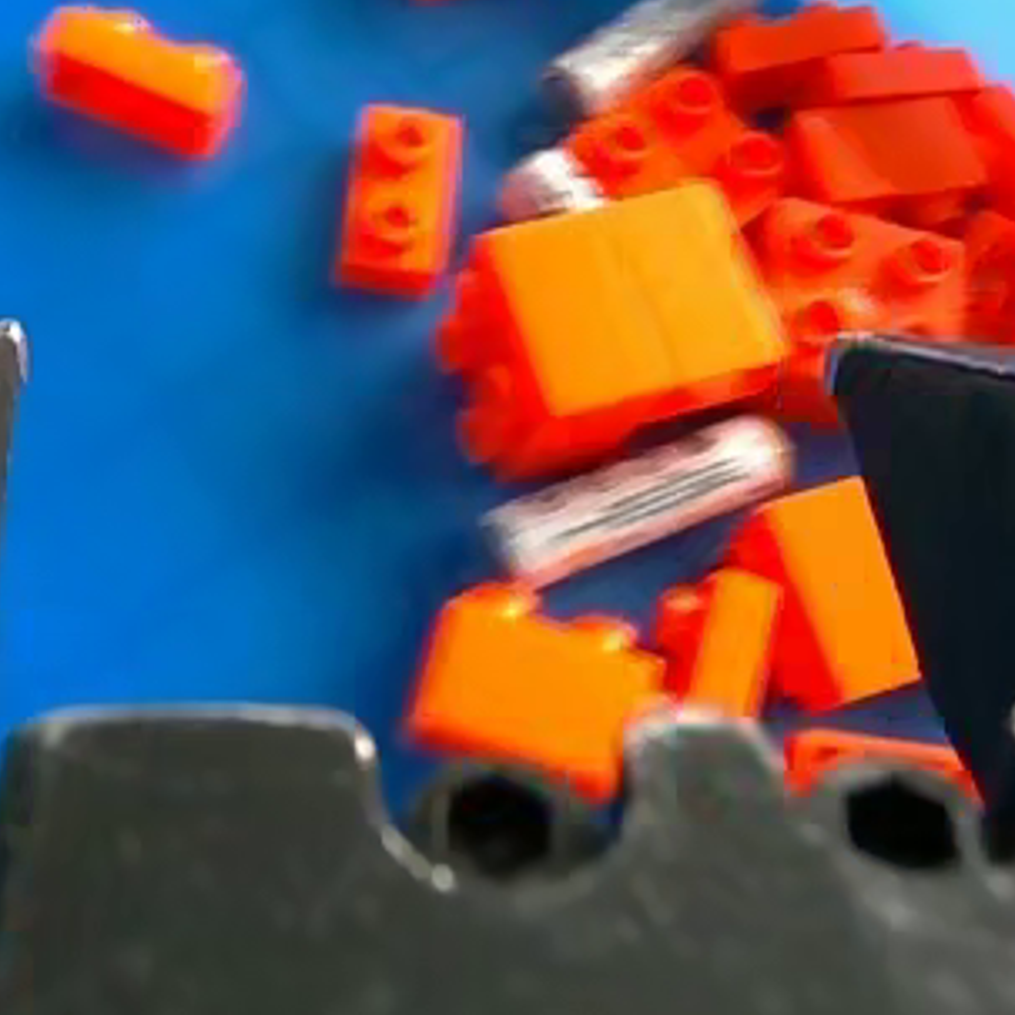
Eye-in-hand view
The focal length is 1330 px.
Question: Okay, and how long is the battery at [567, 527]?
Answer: Around 46 mm.

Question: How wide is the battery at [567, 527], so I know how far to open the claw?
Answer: Around 12 mm.

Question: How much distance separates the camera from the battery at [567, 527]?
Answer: Around 180 mm.

